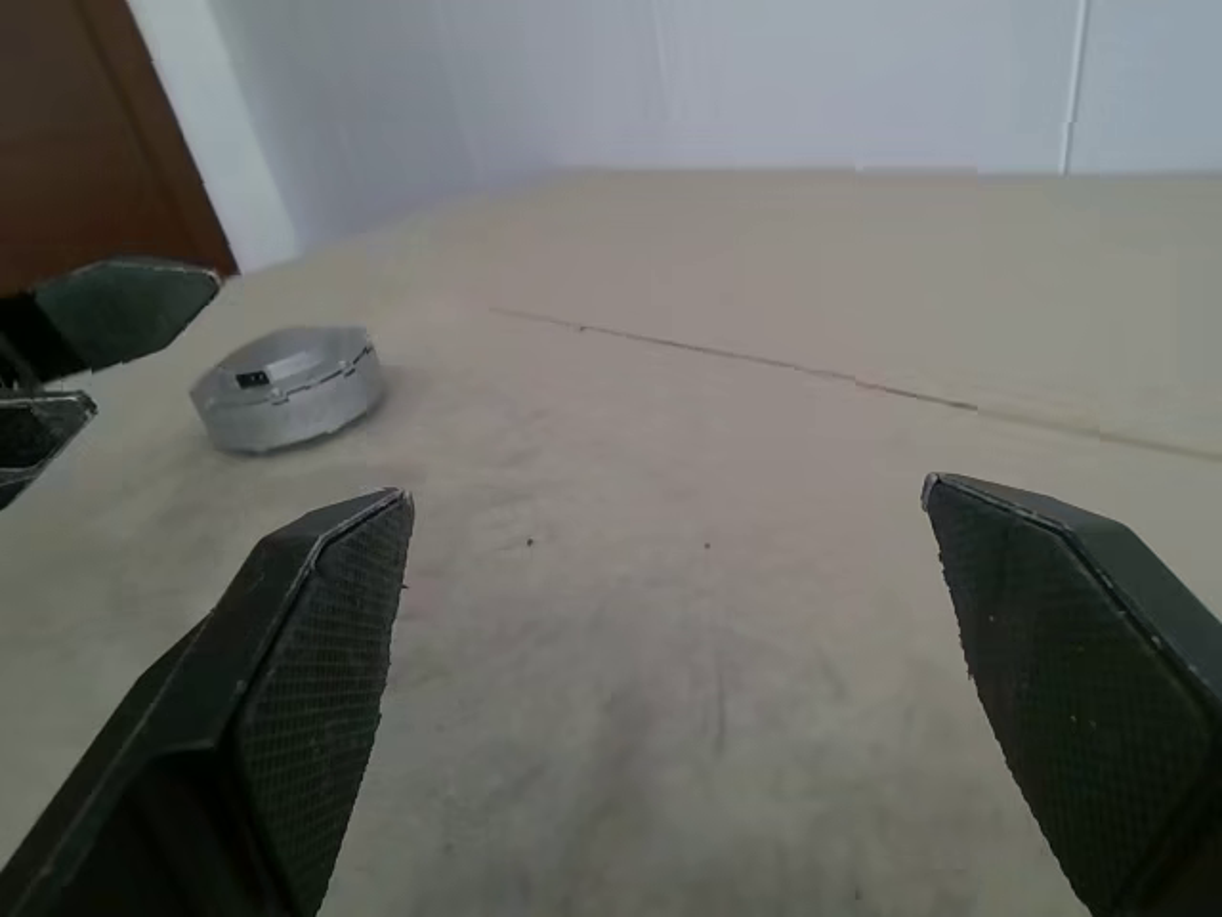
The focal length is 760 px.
what is distance of the closed motor housing seen at 289,386 to the camera
No need to be exact. Answer in a sentence.
Answer:
In this image, the depth of the closed motor housing seen at 289,386 is roughly 348 millimeters.
What's the actual width across the closed motor housing seen at 289,386? No need to be exact. Answer in a sentence.
Answer:
Edge to edge, the closed motor housing seen at 289,386 spans 86 millimeters.
